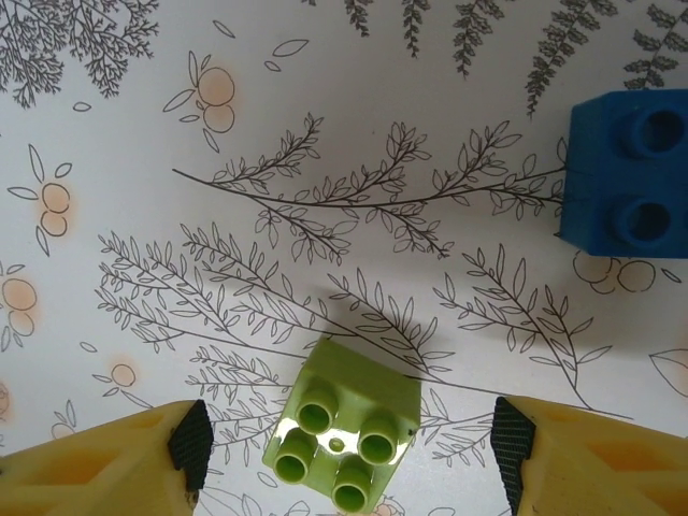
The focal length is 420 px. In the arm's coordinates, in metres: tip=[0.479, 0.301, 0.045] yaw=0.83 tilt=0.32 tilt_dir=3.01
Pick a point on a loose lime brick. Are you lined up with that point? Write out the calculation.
Loose lime brick: at (342, 435)
Where the gripper would land: (357, 402)
Gap right in the image ≈ -0.004 m
Gap up in the image ≈ -0.009 m
Image right, in the arm's axes = (cos(yaw), sin(yaw)) = (cos(0.83), sin(0.83)) = (0.675, 0.738)
Image up, in the arm's axes = (-sin(yaw), cos(yaw)) = (-0.738, 0.675)
Move = gap right · image right + gap up · image up = -0.004 · (0.675, 0.738) + (-0.009) · (-0.738, 0.675) = (0.004, -0.009) m
Goal = tip + move = (0.479, 0.301) + (0.004, -0.009) = (0.483, 0.292) m
Distance to move = √(0.004² + (-0.009)²) = 0.010 m
Lined up (within 0.02 m)? 0.010 < 0.02, so yes
